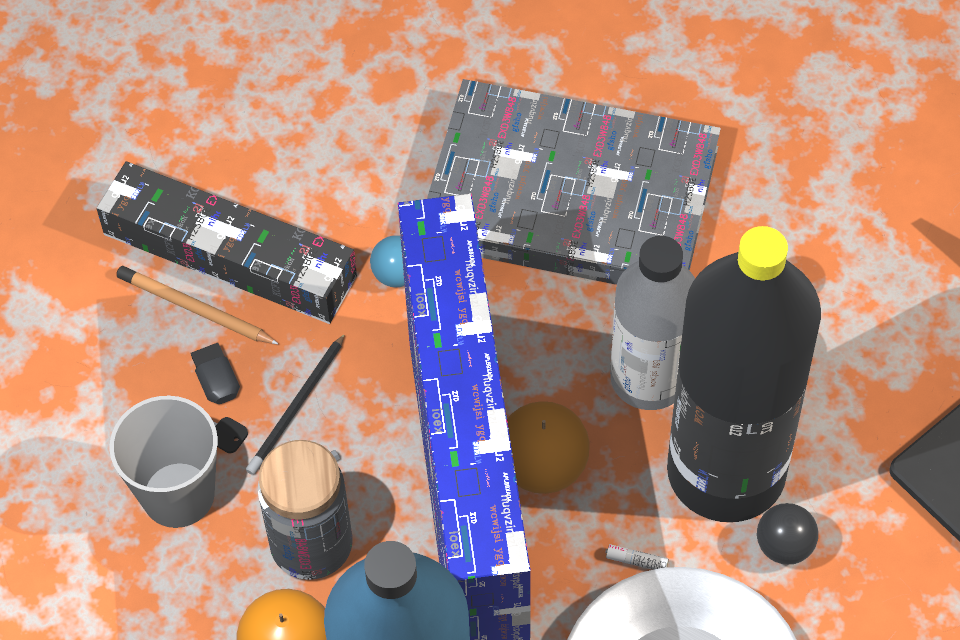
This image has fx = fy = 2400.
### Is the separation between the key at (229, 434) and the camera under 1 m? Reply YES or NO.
NO

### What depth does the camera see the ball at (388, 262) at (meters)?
1.81

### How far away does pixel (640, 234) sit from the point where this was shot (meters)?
1.83

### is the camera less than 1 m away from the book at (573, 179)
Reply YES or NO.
NO

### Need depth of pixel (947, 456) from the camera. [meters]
1.75

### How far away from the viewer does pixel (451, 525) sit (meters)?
1.52

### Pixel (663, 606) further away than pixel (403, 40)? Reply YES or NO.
NO

